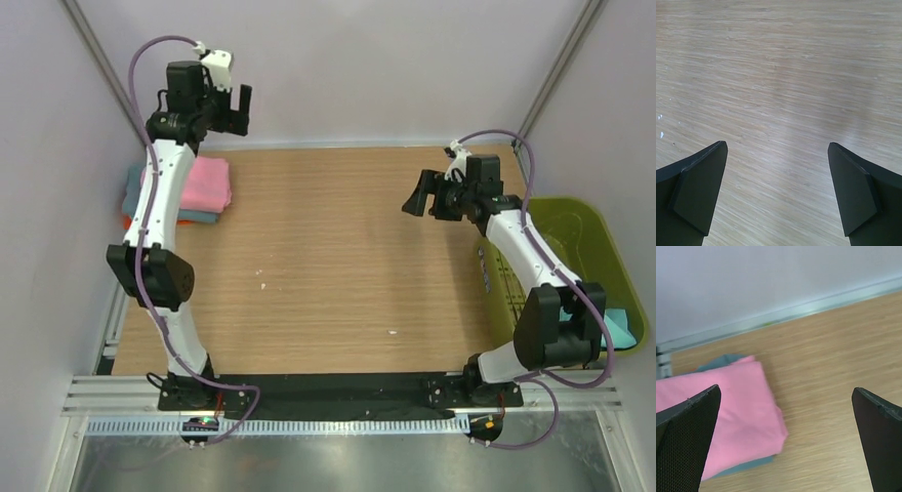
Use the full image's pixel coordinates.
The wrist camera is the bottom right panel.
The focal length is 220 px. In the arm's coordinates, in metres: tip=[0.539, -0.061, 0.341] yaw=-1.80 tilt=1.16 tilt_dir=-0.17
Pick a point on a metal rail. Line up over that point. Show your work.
Metal rail: pixel (826, 304)
Spot straight below the gripper: (810, 414)
Offset right in the image ≈ 0.045 m
Offset up in the image ≈ 0.253 m
Image right, in the arm's axes = (cos(yaw), sin(yaw)) = (cos(-1.80), sin(-1.80)) = (-0.227, -0.974)
Image up, in the arm's axes = (-sin(yaw), cos(yaw)) = (0.974, -0.227)
Move = offset right · image right + offset up · image up = 0.045 · (-0.227, -0.974) + 0.253 · (0.974, -0.227) = (0.236, -0.101) m
Goal = tip + move = (0.539, -0.061) + (0.236, -0.101) = (0.775, -0.162) m
Length of the move = √(0.236² + (-0.101)²) = 0.257 m
Lined up to begin with (within 0.02 m)? 0.257 ≥ 0.02, so no
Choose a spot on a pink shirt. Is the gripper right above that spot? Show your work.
Pink shirt: pixel (734, 407)
Spot straight below the gripper: (810, 414)
Offset right in the image ≈ -0.135 m
Offset up in the image ≈ 0.011 m
Image right, in the arm's axes = (cos(yaw), sin(yaw)) = (cos(-1.80), sin(-1.80)) = (-0.227, -0.974)
Image up, in the arm's axes = (-sin(yaw), cos(yaw)) = (0.974, -0.227)
Move = offset right · image right + offset up · image up = -0.135 · (-0.227, -0.974) + 0.011 · (0.974, -0.227) = (0.041, 0.129) m
Goal = tip + move = (0.539, -0.061) + (0.041, 0.129) = (0.580, 0.068) m
Length of the move = √(0.041² + 0.129²) = 0.135 m
Lined up (within 0.02 m)? 0.135 ≥ 0.02, so no
